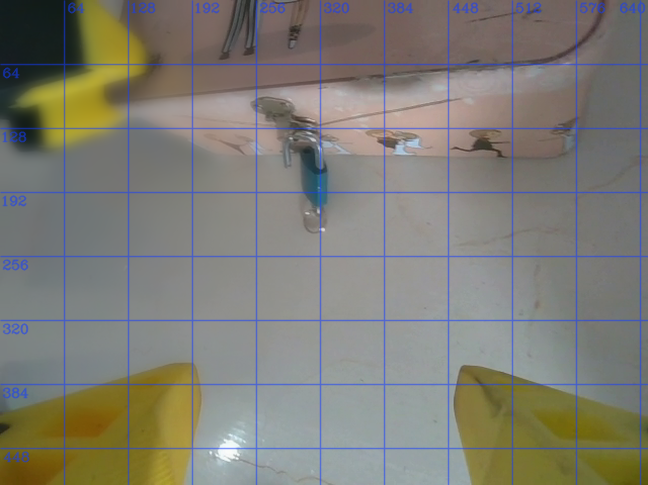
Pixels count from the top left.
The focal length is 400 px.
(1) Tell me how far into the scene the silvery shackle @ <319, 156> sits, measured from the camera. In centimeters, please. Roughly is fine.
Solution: 21 cm, roughly.
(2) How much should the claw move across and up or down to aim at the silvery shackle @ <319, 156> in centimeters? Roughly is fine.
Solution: 0 cm to the left and 2 cm up in the end effector's frame.
